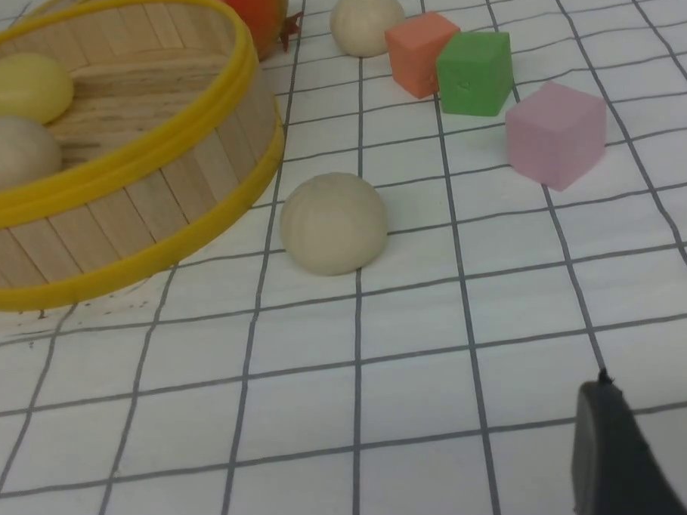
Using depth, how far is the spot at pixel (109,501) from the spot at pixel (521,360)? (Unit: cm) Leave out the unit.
16.9
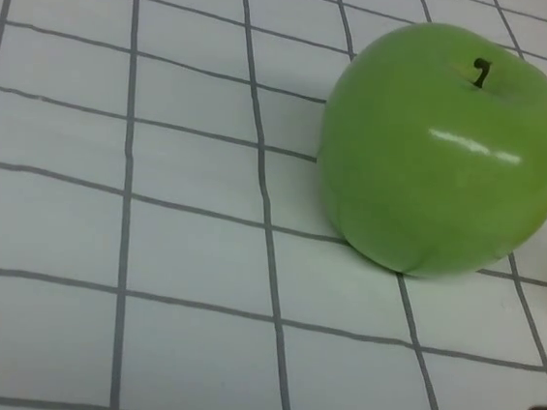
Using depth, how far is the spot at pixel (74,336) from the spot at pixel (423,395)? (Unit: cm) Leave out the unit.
10.5
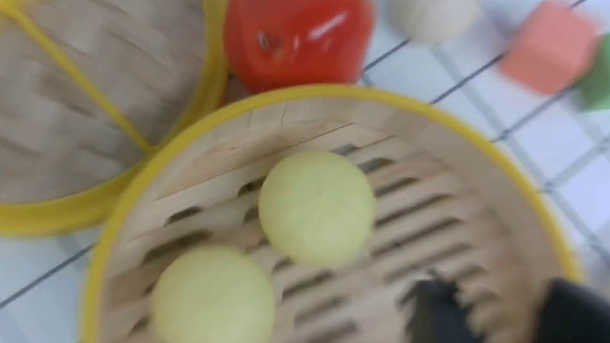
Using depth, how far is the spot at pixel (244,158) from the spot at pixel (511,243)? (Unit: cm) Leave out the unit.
14.2
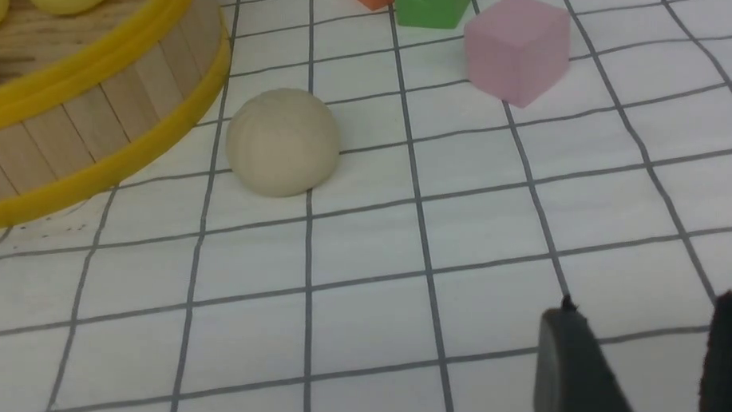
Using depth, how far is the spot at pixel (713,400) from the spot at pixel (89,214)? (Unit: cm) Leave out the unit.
29.8
